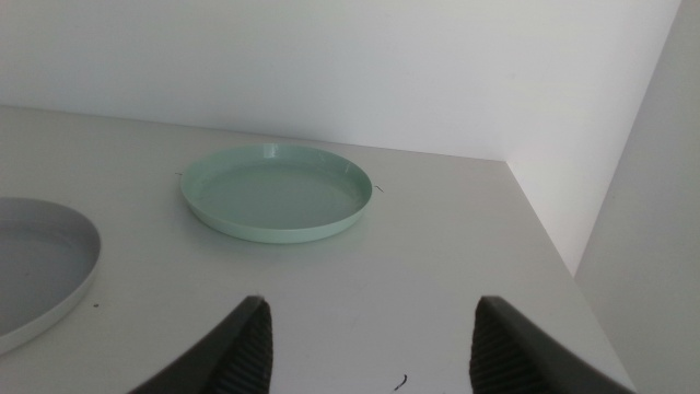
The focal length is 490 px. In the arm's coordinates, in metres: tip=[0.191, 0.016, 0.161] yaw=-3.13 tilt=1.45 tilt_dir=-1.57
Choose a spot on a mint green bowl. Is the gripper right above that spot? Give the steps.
Mint green bowl: at (277, 194)
Where the gripper would land: below the image
Error right in the image ≈ -0.066 m
Error up in the image ≈ 0.352 m
Image right, in the arm's axes = (cos(yaw), sin(yaw)) = (cos(-3.13), sin(-3.13)) = (-1.000, -0.012)
Image up, in the arm's axes = (-sin(yaw), cos(yaw)) = (0.012, -1.000)
Move = error right × image right + error up × image up = -0.066 × (-1.000, -0.012) + 0.352 × (0.012, -1.000) = (0.070, -0.351) m
Target = tip + move = (0.191, 0.016) + (0.070, -0.351) = (0.261, -0.335) m
Distance to move = √(0.070² + (-0.351)²) = 0.358 m
Lined up (within 0.02 m)? 0.358 ≥ 0.02, so no
